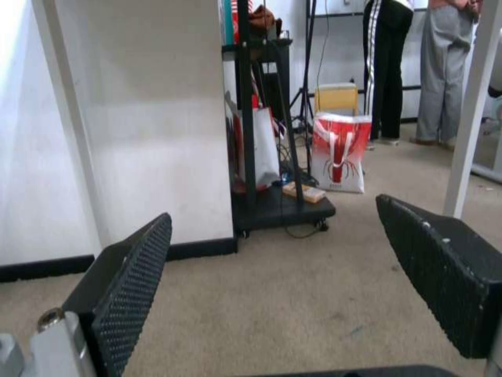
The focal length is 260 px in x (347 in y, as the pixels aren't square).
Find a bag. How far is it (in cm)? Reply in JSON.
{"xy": [340, 136], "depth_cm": 133.1}
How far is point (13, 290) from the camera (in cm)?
87.4
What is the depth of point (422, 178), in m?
1.528
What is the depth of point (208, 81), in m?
0.817
